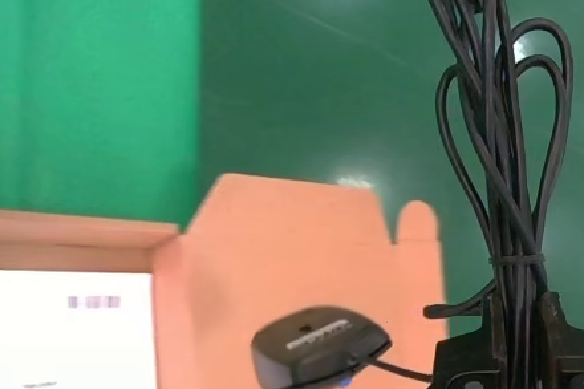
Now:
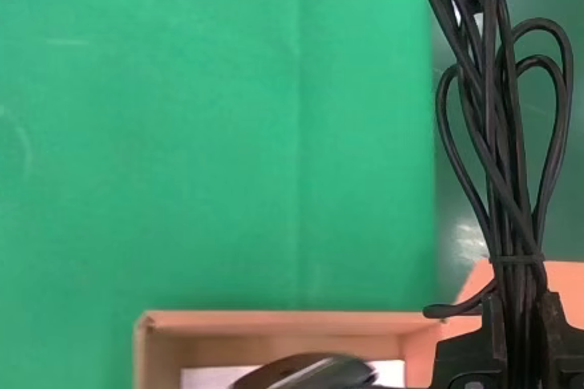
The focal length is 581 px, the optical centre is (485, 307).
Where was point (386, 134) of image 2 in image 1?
[140, 40]
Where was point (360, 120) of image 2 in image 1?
[106, 21]
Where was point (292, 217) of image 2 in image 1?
[12, 114]
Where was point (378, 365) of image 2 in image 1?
[124, 277]
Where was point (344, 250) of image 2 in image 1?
[80, 155]
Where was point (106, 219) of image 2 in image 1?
out of view
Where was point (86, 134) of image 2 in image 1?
out of view
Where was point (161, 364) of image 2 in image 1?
out of view
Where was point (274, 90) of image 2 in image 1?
out of view
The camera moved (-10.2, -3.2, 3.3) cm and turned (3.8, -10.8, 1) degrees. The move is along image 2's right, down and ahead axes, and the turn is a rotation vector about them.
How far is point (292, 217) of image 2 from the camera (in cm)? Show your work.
Same point in image 1: (12, 114)
Lens distortion: too large to triangulate
Depth by eye: about 40.0 cm
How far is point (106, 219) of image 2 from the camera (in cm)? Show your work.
Same point in image 1: out of view, so can't triangulate
Depth by eye: about 33.0 cm
